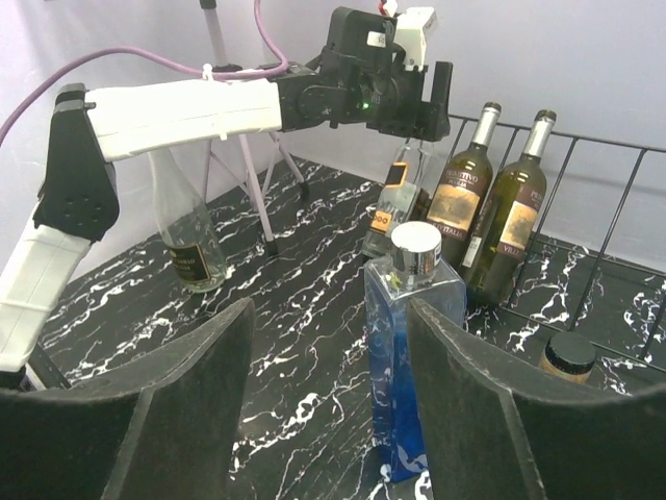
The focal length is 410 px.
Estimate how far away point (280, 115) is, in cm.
42.6
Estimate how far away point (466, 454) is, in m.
0.08
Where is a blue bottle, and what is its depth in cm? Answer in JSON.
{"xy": [414, 271], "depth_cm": 27.5}
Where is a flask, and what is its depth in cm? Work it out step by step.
Location: (465, 181)
Edge pixels: (442, 173), (487, 190)
Size in pixels = sqrt((487 - 442)^2 + (190 - 173)^2) = 48 px
Physical size ≈ 7.2 cm
Distance = focal length * physical size / size in pixels = 410 * 7.2 / 48 = 61.5 cm
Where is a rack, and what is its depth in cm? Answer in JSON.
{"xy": [574, 140], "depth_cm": 60.4}
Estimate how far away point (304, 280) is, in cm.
71.3
